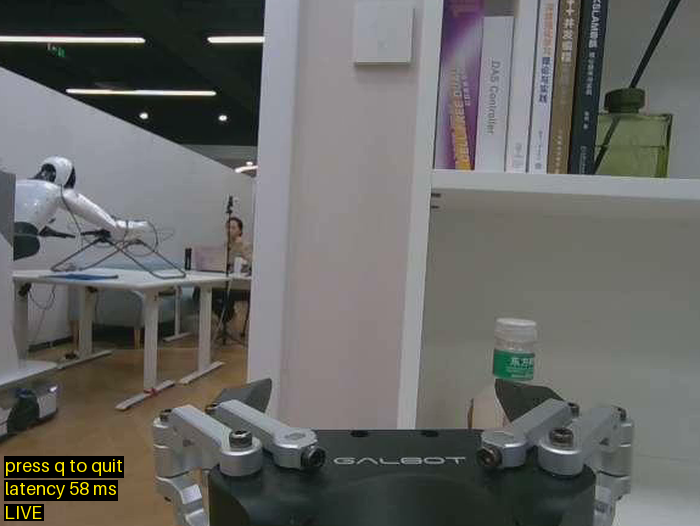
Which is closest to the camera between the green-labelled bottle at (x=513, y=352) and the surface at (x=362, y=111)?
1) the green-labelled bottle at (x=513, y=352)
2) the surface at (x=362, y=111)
1)
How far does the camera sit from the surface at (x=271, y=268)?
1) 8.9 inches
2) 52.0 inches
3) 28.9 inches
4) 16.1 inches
3)
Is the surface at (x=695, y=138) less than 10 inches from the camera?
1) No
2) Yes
1)
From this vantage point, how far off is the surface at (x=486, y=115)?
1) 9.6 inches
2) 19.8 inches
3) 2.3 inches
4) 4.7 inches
2)
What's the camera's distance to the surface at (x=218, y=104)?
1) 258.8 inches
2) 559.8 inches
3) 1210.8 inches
1)
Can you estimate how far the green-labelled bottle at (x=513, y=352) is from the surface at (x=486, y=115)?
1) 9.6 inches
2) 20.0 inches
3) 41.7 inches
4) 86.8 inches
1)
